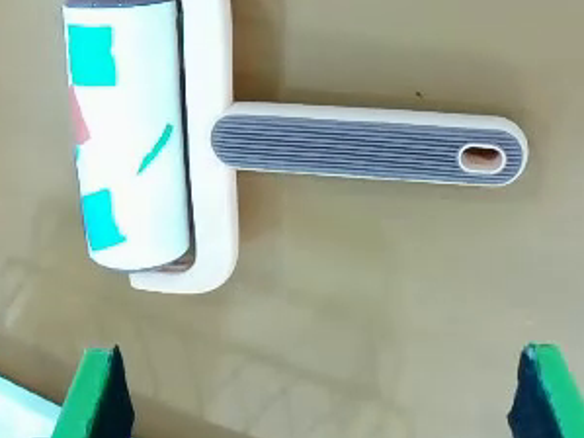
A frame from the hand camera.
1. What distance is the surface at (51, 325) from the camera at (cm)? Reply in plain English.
36.0cm or so.
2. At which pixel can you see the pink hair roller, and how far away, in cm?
I don't see any pink hair roller in this image.
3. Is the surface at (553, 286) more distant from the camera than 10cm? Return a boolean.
true
